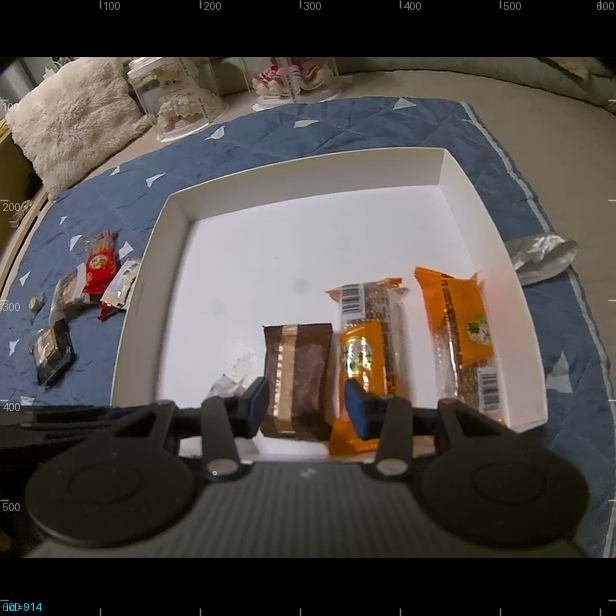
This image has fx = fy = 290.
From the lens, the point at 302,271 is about 10.1 inches away.
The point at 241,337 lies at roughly 9.5 inches from the camera.
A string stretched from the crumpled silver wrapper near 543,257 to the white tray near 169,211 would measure 15.8 inches.
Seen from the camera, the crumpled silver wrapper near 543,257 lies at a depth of 8.0 inches.
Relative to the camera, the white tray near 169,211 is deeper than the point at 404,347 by 3.0 inches.
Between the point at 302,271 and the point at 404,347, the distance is 4.4 inches.
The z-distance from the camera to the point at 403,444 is 2.6 inches.
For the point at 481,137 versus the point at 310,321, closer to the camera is the point at 310,321.
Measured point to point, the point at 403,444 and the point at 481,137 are 17.6 inches apart.
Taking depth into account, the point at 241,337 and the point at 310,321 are 2.4 inches apart.
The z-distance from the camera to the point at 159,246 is 10.6 inches.
